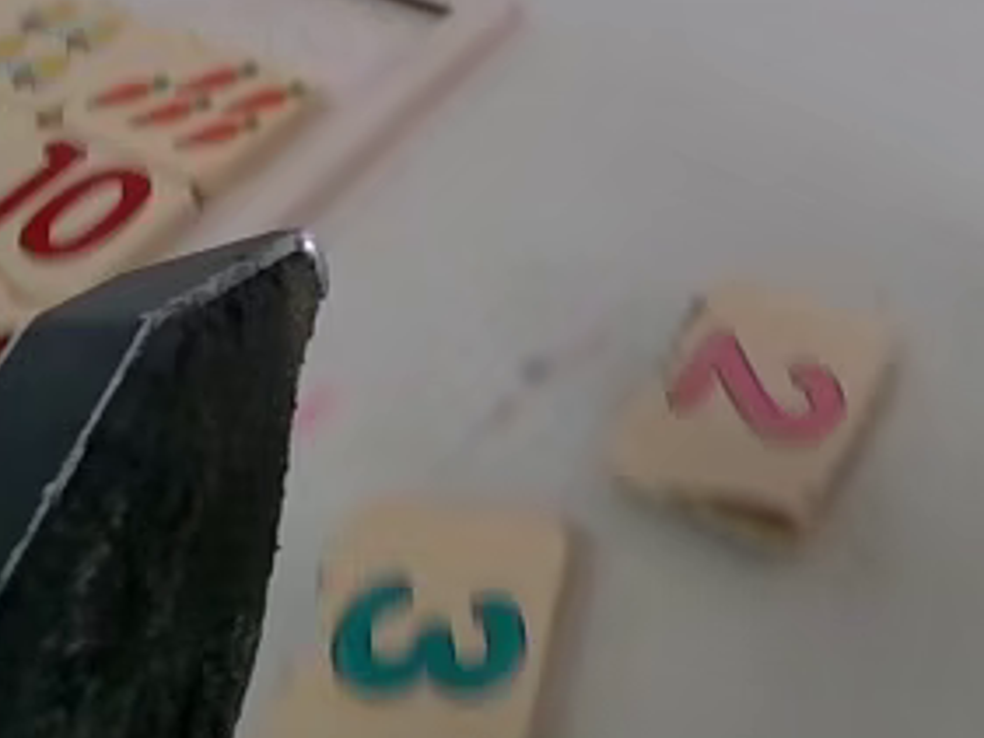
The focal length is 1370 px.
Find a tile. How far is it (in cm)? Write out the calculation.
Pixel: (407, 722)
Edge pixels: (322, 634), (539, 689)
Apparent span = √((539 − 322)² + (689 − 634)²) = 224 px
True span ≈ 2.5 cm
Depth = focal length × true span / apparent span = 1370 × 2.5 / 224 = 15.3 cm
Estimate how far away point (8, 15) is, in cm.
24.4
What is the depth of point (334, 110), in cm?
22.1
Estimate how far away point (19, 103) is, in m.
0.224
